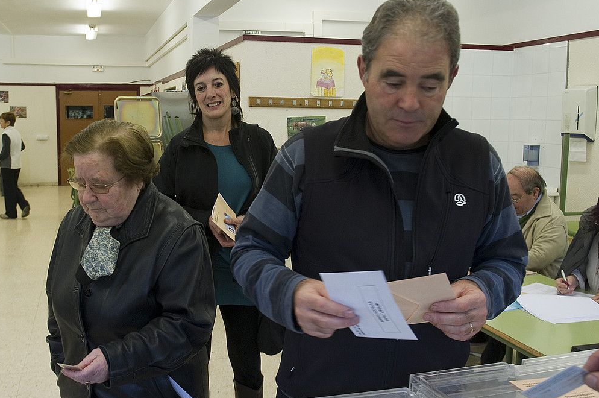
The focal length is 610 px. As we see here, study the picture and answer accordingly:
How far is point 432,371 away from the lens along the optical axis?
1515mm

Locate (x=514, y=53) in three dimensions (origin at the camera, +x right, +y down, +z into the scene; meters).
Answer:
(2.26, -1.53, 6.51)

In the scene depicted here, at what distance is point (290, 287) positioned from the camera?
133 centimetres

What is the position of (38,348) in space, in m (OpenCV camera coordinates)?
(-1.94, 1.11, 4.45)

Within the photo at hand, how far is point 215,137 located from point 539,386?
87.6 inches

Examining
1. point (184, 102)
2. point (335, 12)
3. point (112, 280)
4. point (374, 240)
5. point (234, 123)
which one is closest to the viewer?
point (374, 240)

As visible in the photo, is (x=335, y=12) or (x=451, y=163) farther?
(x=335, y=12)

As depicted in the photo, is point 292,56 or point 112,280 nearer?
point 112,280

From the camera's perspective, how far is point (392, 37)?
1340mm

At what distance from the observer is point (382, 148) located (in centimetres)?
150

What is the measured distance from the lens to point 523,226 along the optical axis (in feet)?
14.0

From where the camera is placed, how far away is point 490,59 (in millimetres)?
6433

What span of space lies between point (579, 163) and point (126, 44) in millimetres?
12808

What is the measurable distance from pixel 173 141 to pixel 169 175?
0.18m

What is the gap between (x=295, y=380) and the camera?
1522 millimetres

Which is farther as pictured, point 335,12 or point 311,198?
point 335,12

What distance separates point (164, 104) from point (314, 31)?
5.00 meters

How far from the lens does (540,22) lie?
6536mm

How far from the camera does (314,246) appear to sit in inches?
57.9

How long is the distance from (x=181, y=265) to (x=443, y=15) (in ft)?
3.45

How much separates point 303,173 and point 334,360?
0.46 m

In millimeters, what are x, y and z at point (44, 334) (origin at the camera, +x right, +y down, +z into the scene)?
(-2022, 1075, 4758)

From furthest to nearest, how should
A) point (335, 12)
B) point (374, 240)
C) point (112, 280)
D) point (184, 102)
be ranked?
point (335, 12), point (184, 102), point (112, 280), point (374, 240)
